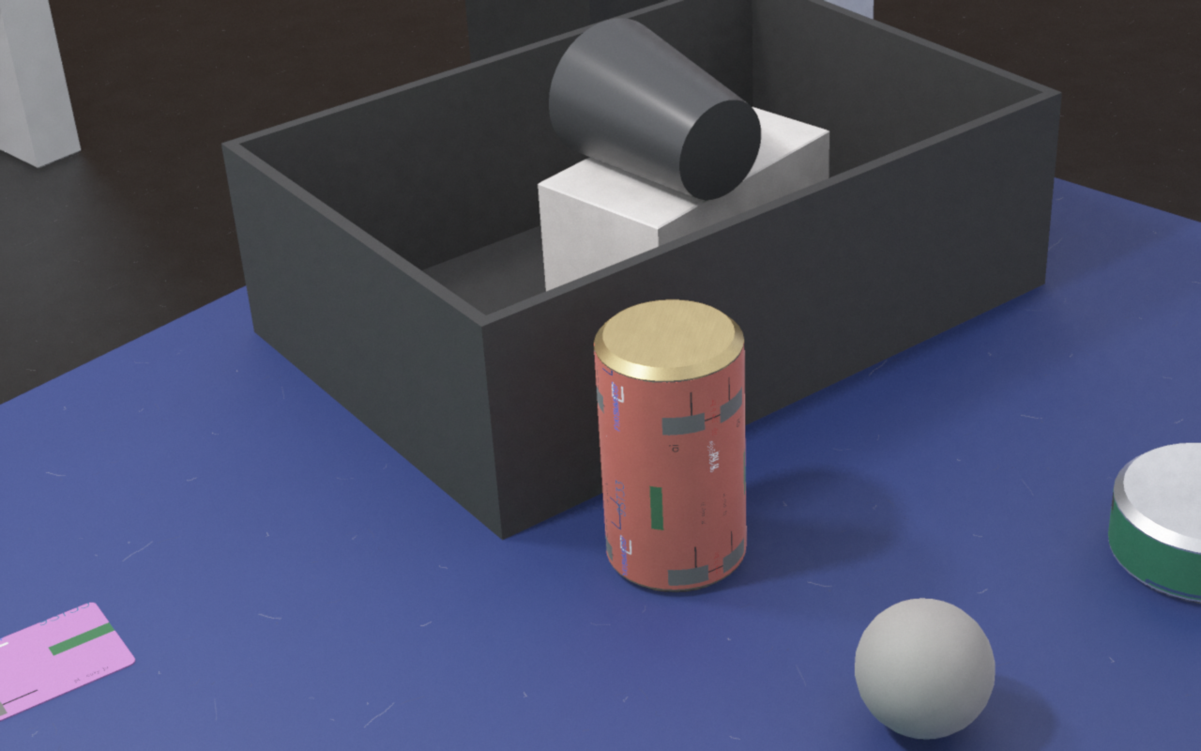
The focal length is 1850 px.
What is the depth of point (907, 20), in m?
3.076
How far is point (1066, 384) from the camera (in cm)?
98.5
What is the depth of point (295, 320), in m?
1.015
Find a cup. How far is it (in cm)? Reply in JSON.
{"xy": [652, 112], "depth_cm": 98.2}
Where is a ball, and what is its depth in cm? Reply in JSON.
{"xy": [924, 668], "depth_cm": 73.1}
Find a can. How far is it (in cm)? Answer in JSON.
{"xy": [672, 443], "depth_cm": 80.4}
